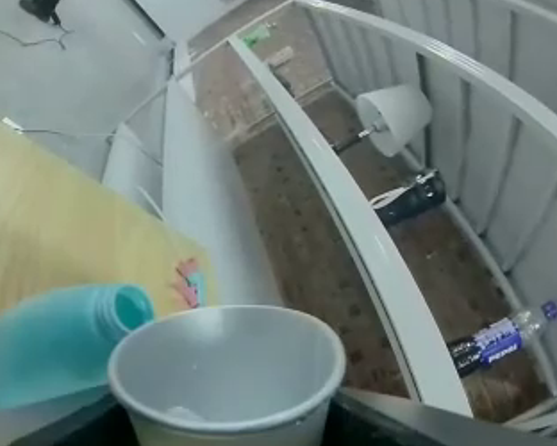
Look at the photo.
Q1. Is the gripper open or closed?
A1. It cannot be clearly determined.

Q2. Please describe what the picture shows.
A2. A pale cup is seen up close beside a teal bottle on a light wooden surface, while a white lamp, a dark cylindrical object and a bottle with a purple label lie in a white-framed area with a brown floor.

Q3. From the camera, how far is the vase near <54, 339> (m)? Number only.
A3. 0.086

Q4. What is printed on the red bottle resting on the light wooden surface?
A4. The bottle there is teal, not red.

